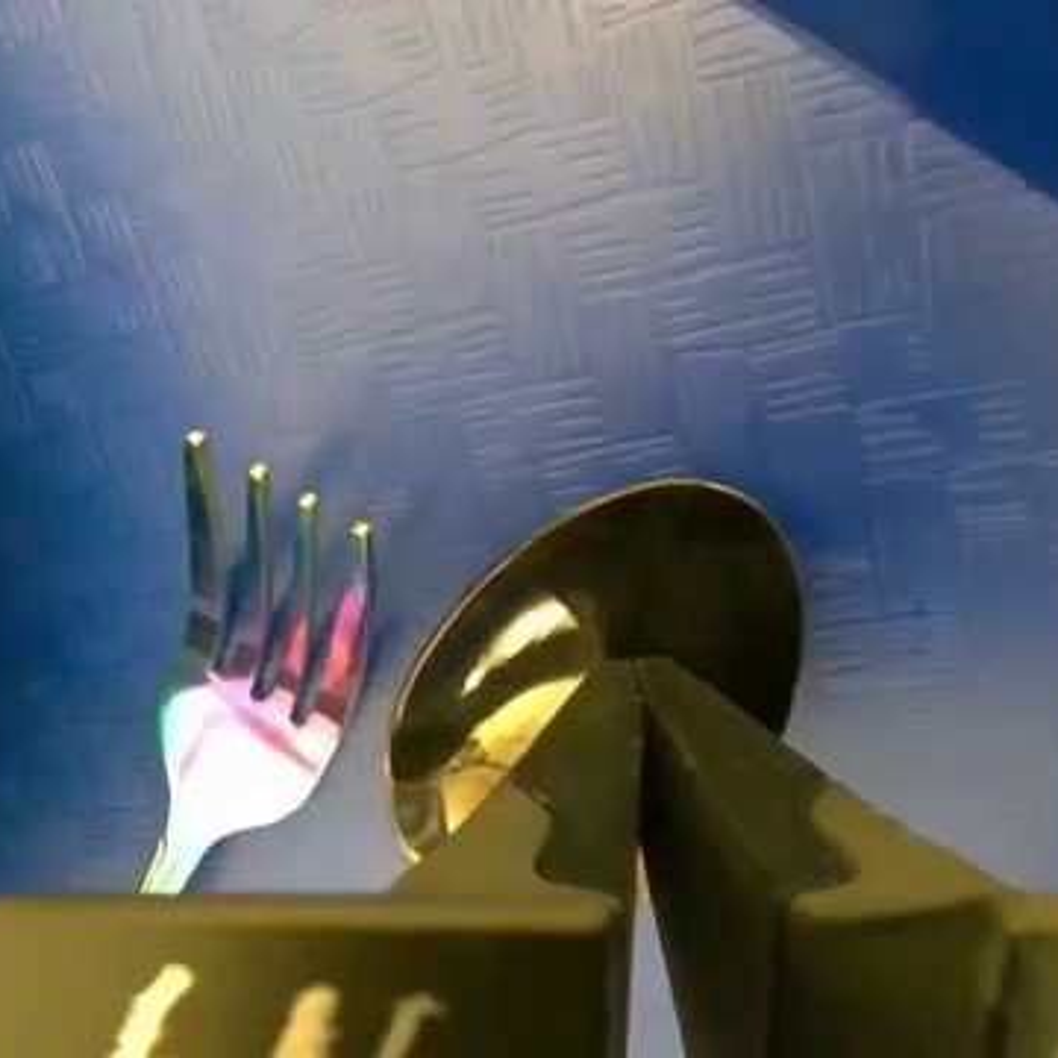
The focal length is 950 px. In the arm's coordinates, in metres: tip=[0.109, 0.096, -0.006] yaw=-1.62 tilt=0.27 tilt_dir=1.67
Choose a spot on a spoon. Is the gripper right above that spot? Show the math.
Spoon: at (603, 636)
Going straight down, the gripper lands at: (630, 693)
Offset right in the picture ≈ -0.003 m
Offset up in the picture ≈ 0.009 m
Picture right, in the arm's axes = (cos(yaw), sin(yaw)) = (cos(-1.62), sin(-1.62)) = (-0.049, -0.999)
Picture up, in the arm's axes = (-sin(yaw), cos(yaw)) = (0.999, -0.049)
Move = offset right × picture right + offset up × picture up = -0.003 × (-0.049, -0.999) + 0.009 × (0.999, -0.049) = (0.009, 0.003) m
Goal = tip + move = (0.109, 0.096) + (0.009, 0.003) = (0.118, 0.099) m
Length of the move = √(0.009² + 0.003²) = 0.009 m
Lined up (within 0.02 m)? 0.009 < 0.02, so yes
